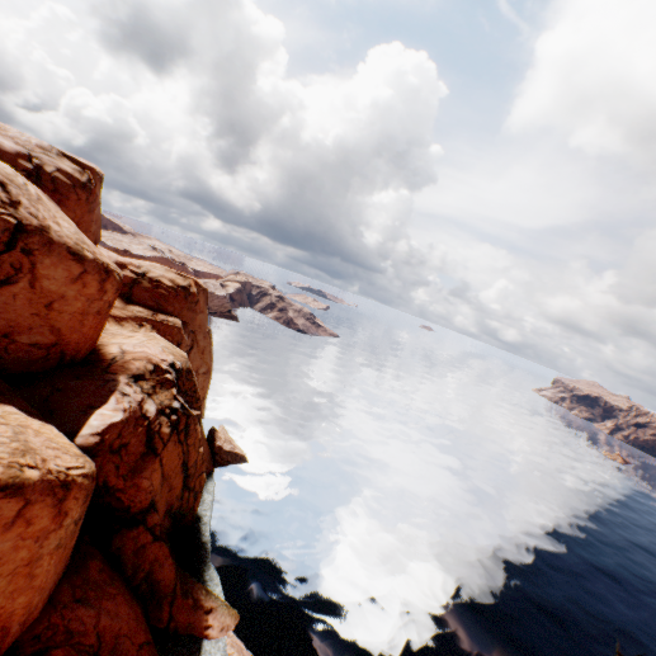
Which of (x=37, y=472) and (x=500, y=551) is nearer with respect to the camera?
(x=37, y=472)

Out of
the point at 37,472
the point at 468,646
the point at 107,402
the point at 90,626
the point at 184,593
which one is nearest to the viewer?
the point at 37,472

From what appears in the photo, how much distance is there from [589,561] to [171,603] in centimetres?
5975

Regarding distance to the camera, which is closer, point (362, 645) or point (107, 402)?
point (107, 402)

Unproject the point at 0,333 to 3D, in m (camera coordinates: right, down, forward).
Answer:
(-19.98, 0.40, 24.41)

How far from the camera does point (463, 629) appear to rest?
36.6 m

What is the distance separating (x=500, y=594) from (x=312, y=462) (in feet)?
89.8

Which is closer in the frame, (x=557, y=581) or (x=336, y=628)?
(x=336, y=628)

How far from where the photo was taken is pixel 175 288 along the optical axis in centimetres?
4968

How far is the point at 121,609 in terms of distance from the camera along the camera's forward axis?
876 inches

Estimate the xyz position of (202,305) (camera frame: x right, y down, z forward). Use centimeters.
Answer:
(-1730, -291, 5568)

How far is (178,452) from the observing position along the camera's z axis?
30849mm

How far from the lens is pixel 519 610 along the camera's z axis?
41.9 meters

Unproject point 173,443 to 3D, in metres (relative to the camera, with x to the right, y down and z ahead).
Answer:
(-11.72, 8.83, 30.00)

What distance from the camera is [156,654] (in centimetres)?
2340

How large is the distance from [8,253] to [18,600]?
18.3 meters

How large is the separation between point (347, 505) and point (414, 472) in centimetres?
2035

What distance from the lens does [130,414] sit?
1032 inches

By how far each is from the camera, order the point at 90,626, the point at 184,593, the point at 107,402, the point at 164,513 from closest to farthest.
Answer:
the point at 90,626, the point at 107,402, the point at 184,593, the point at 164,513

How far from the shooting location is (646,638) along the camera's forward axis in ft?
147

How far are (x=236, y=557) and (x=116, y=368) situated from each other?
20.1 metres

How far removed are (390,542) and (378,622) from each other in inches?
471

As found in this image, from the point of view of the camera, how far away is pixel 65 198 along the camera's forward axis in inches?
1253
